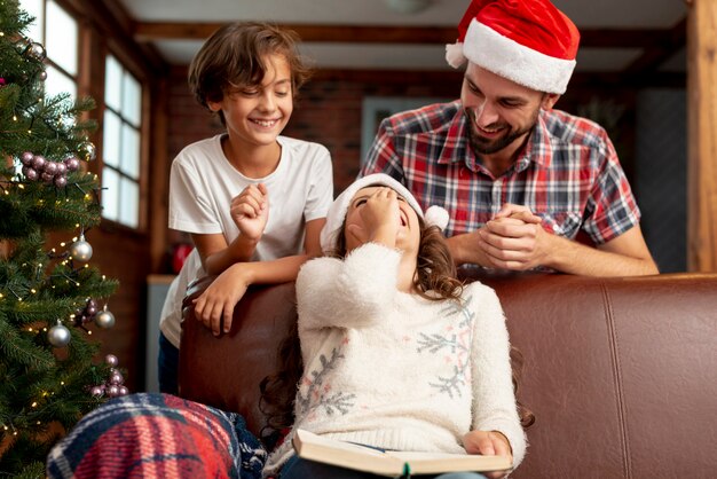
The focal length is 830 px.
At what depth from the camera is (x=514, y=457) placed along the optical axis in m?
1.39

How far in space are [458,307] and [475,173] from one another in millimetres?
750

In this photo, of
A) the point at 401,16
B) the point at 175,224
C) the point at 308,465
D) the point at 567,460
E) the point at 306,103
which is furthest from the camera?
the point at 306,103

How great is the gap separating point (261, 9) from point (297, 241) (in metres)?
3.61

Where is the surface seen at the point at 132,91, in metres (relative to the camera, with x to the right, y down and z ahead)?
(-1.67, -1.09, 6.09)

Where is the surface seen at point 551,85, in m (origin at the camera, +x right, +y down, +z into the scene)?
(0.50, -0.40, 2.16)

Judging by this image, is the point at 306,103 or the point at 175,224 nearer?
the point at 175,224

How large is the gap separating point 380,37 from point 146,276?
246 centimetres

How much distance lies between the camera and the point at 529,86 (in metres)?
2.13

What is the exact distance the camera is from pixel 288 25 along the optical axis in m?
5.70

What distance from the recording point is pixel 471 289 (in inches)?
64.6

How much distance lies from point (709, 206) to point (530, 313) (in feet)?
6.77

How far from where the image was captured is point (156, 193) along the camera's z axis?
21.2 ft

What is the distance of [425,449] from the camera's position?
1.41 m

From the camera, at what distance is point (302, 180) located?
80.0 inches

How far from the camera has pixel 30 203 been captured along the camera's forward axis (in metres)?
1.84

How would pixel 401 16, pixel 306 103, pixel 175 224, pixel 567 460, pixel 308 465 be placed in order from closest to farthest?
1. pixel 308 465
2. pixel 567 460
3. pixel 175 224
4. pixel 401 16
5. pixel 306 103

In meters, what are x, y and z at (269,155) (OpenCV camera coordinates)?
(-0.22, -0.21, 2.05)

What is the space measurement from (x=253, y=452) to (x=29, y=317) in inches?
24.9

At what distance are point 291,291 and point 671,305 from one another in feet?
2.63

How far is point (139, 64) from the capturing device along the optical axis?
19.9ft

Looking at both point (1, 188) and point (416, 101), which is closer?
point (1, 188)

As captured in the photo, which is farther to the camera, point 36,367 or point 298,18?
point 298,18
